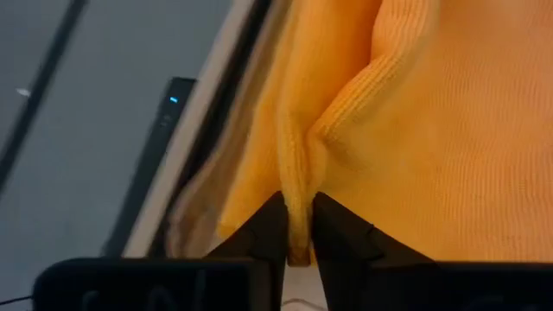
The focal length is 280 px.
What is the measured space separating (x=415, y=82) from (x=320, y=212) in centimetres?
8.5

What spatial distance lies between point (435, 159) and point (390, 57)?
6.1 centimetres

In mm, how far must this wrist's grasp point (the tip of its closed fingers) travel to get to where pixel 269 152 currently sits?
26

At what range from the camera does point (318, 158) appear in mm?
101

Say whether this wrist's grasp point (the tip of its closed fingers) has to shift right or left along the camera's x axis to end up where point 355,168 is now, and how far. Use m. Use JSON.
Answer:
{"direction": "right", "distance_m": 0.024}

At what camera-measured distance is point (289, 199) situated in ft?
0.29

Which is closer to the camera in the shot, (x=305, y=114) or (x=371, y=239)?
(x=371, y=239)

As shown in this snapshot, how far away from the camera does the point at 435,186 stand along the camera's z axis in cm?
13.2

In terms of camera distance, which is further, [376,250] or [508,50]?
[508,50]

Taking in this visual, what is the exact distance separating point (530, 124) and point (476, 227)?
54mm

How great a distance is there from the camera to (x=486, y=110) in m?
0.13

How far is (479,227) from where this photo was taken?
0.13 metres

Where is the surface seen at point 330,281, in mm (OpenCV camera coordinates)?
(15, 36, 82)

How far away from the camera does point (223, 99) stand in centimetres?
20.1

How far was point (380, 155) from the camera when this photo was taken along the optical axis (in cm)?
12.8

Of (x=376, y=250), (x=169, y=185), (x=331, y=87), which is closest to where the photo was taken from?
(x=376, y=250)

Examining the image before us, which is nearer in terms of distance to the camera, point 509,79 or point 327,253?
point 327,253

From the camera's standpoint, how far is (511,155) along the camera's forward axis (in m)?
0.13

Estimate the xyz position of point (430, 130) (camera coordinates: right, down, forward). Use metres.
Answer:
(0.075, -0.013, 0.137)

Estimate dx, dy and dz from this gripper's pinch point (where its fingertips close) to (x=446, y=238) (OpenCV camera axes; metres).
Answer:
(0.069, 0.019, 0.021)

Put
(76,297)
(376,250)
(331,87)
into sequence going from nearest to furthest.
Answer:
(76,297) → (376,250) → (331,87)

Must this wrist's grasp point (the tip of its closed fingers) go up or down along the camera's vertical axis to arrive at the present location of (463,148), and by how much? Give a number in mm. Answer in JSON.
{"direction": "up", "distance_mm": 24}

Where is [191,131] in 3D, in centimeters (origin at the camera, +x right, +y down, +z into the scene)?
(-6.2, -1.9, 19.8)

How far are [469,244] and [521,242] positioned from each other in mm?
19

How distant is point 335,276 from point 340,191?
0.187 feet

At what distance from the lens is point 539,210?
12.2 centimetres

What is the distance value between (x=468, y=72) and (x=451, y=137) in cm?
3.4
